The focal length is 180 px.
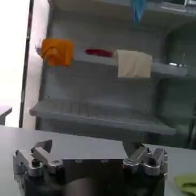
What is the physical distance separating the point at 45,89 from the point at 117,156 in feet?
3.309

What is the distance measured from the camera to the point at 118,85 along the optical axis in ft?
4.692

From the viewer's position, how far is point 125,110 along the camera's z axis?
141.7 centimetres

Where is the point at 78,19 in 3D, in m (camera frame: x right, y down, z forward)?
(-0.152, -0.600, 1.341)

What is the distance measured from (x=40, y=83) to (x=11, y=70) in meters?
0.411

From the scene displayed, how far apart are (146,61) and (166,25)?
495mm

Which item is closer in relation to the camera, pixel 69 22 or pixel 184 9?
pixel 184 9

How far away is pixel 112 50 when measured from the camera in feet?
4.626

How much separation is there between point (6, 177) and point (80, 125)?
42.97 inches

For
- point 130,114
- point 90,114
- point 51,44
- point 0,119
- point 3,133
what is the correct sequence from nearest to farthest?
point 3,133, point 0,119, point 51,44, point 90,114, point 130,114

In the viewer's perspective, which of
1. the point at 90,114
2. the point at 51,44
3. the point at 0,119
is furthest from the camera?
the point at 90,114

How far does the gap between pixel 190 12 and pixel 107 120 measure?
79.4cm

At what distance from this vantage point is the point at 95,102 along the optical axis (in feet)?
4.682

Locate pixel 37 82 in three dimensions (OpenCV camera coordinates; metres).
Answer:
(-0.480, -0.125, 1.346)

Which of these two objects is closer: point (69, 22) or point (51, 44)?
point (51, 44)

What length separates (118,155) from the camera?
498 millimetres

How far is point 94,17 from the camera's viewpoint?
1.338 m

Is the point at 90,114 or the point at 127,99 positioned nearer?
the point at 90,114

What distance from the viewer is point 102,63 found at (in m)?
1.030

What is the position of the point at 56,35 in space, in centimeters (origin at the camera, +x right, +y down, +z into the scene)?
(-32.7, -48.8, 133.8)

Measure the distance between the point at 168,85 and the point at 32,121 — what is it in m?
1.063

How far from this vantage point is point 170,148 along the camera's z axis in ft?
2.035

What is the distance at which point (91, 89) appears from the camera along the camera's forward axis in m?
1.405
